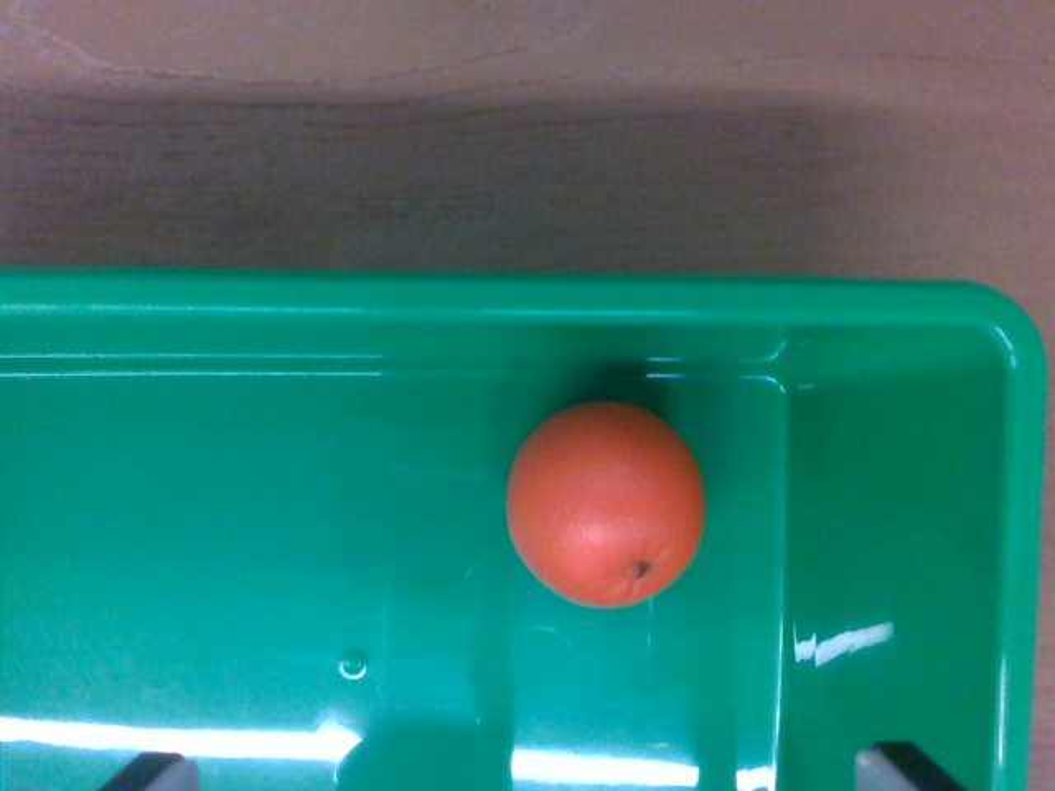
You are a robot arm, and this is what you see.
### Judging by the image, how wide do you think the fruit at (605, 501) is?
about 6.8 cm

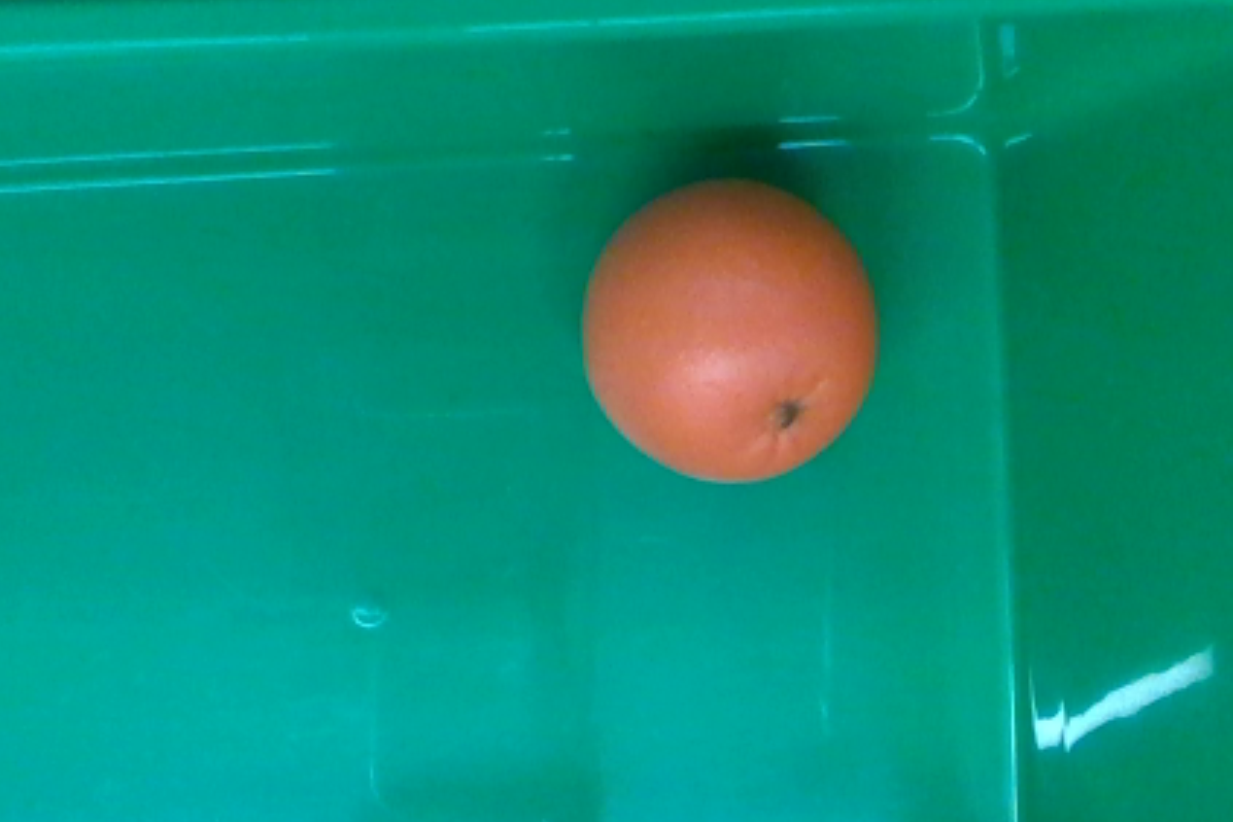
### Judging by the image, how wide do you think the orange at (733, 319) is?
about 6.8 cm

